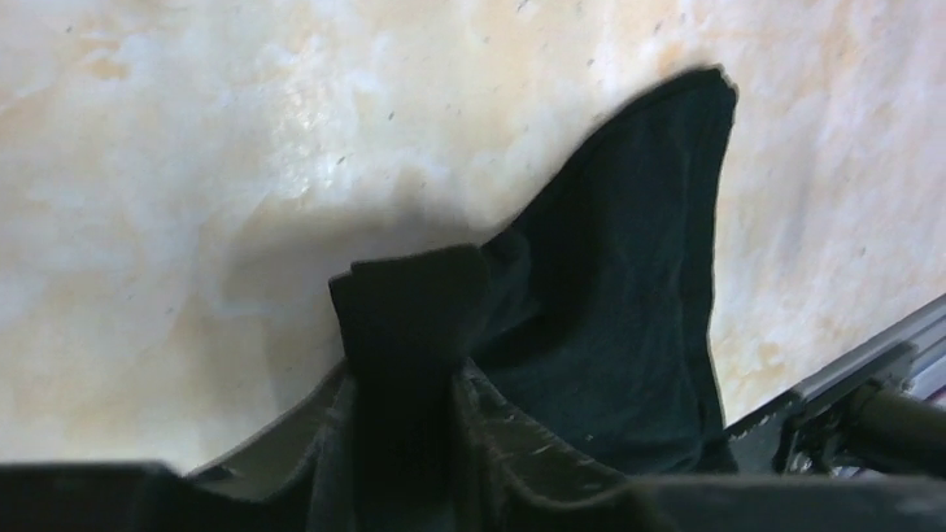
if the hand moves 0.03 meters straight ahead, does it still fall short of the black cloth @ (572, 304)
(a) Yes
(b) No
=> (a)
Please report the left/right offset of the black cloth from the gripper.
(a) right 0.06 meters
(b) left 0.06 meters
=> (a)
